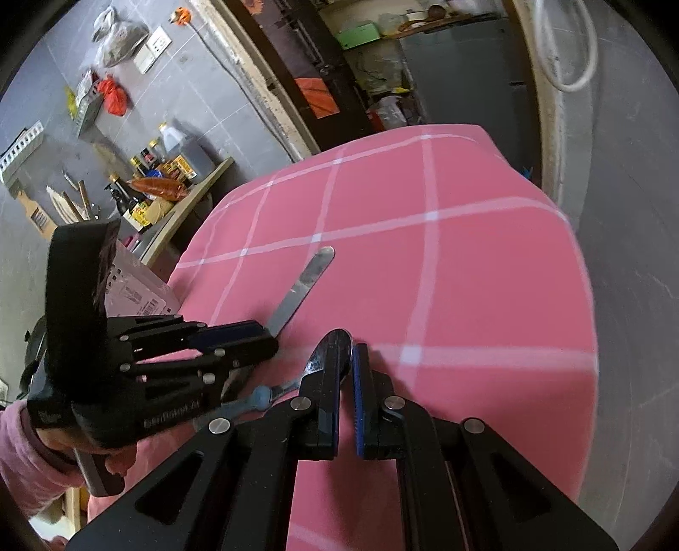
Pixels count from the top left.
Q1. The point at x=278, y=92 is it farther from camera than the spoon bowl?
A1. yes

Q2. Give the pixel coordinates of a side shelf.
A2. x=202, y=187

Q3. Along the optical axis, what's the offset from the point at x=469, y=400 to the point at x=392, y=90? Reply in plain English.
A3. 127.6 cm more distance.

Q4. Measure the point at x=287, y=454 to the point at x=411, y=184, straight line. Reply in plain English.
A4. About 20.4 cm apart.

